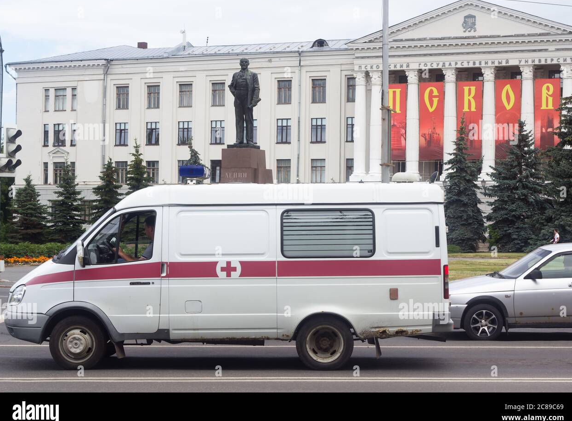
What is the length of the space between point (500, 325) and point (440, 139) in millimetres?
48786

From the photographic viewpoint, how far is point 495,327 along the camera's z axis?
12.7m

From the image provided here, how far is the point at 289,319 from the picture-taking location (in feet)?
31.1

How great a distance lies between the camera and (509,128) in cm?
5845

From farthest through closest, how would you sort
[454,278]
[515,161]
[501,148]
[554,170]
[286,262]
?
[501,148]
[515,161]
[554,170]
[454,278]
[286,262]

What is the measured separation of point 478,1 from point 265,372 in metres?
55.1

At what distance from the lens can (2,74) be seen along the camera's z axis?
25.6m

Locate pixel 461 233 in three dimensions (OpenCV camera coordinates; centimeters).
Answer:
(1149, 149, 4806)

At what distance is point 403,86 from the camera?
60.9 metres

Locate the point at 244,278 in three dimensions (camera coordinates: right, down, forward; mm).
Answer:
(-533, 880, 9498)

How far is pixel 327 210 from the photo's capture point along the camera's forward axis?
9.69 meters

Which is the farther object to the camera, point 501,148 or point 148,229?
point 501,148

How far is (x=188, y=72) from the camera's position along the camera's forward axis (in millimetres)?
67769

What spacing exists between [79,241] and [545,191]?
31.7m

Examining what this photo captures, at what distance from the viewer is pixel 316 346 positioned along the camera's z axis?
961cm

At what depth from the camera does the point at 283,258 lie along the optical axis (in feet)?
31.3

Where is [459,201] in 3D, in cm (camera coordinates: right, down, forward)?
(1147, -59, 4860)

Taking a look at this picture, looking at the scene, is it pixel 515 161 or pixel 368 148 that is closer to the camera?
pixel 515 161

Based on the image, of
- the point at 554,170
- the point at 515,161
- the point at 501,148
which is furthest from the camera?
the point at 501,148

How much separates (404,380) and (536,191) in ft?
136

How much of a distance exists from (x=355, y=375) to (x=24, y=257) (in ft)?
102

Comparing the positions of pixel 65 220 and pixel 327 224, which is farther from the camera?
pixel 65 220
